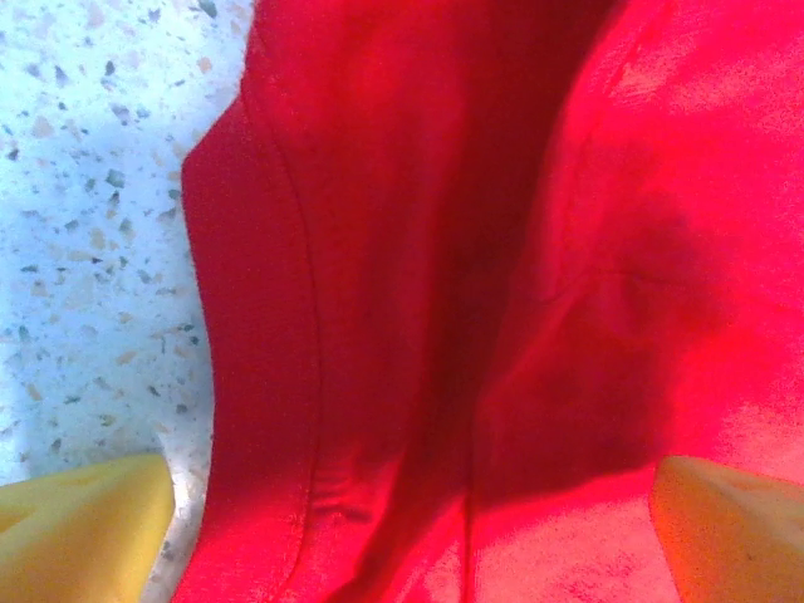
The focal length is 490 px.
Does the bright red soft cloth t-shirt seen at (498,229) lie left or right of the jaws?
right
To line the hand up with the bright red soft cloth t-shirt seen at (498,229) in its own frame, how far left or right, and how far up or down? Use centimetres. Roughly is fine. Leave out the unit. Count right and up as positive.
(2, 4)
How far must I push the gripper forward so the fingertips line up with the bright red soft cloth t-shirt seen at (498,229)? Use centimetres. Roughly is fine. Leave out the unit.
2
